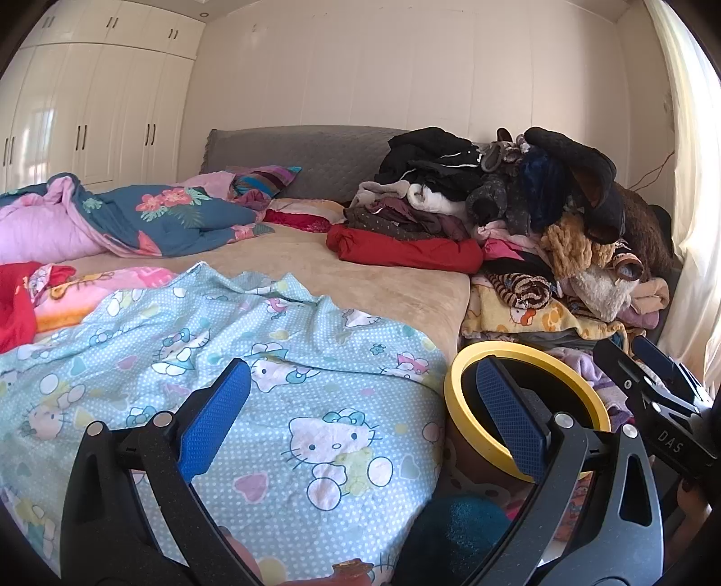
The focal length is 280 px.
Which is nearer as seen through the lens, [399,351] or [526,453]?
[526,453]

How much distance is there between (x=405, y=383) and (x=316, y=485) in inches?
7.55

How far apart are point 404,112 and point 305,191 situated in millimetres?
843

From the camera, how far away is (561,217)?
742 mm

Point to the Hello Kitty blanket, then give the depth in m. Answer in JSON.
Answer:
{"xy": [271, 383], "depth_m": 0.321}

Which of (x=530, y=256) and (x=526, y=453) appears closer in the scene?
(x=526, y=453)

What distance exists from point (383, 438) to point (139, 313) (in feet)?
1.37

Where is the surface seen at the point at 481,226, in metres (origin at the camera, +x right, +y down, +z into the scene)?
(0.426, -0.215, 0.900)

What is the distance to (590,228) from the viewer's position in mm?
644

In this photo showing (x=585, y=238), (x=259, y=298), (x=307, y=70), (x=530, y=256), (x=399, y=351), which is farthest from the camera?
(x=307, y=70)

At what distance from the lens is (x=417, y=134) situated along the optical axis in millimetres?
1119

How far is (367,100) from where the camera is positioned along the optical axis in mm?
1598

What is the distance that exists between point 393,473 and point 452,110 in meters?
1.87

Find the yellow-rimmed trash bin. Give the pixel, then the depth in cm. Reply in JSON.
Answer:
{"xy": [464, 433], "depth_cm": 25.2}

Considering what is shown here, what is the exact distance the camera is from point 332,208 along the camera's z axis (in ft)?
4.77

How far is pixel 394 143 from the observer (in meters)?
1.16

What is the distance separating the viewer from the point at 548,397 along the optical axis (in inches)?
14.70

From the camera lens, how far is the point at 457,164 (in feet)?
3.23

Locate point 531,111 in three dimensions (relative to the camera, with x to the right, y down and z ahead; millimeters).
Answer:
(1088, -1115, 1250)
